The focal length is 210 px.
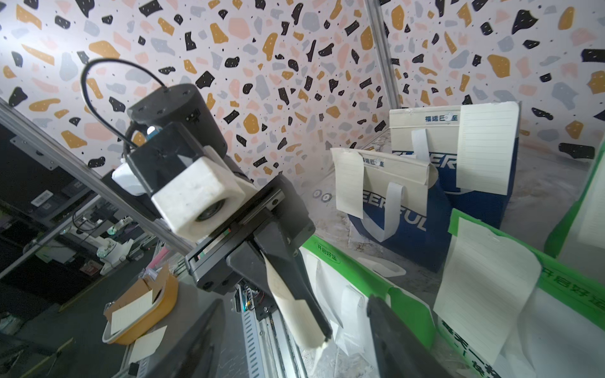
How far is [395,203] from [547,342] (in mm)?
212

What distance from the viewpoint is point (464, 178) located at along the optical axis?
0.39 m

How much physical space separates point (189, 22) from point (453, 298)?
0.82 m

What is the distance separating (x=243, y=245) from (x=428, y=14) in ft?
2.49

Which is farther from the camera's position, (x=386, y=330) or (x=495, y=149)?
(x=495, y=149)

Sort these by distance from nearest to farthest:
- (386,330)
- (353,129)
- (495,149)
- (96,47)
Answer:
(386,330) → (495,149) → (96,47) → (353,129)

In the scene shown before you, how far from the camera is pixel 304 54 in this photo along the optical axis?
0.72m

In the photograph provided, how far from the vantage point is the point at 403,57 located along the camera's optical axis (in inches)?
29.34

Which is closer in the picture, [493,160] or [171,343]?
[493,160]

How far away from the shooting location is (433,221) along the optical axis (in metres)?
0.37

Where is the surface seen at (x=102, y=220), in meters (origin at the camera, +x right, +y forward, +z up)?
(-0.766, 0.804, -0.112)

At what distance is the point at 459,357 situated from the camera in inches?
14.25

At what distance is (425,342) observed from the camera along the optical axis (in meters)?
0.34

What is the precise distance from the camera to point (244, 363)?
20.18 inches

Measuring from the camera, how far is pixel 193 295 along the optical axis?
29.47 inches

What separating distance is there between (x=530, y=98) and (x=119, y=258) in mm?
1757

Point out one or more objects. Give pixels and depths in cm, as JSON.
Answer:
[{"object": "receipt strip", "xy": [280, 299], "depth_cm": 13.4}, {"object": "blue-and-white bags", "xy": [426, 242], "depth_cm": 37.5}]

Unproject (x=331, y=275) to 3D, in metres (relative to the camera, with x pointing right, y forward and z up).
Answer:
(0.042, 0.311, -0.117)
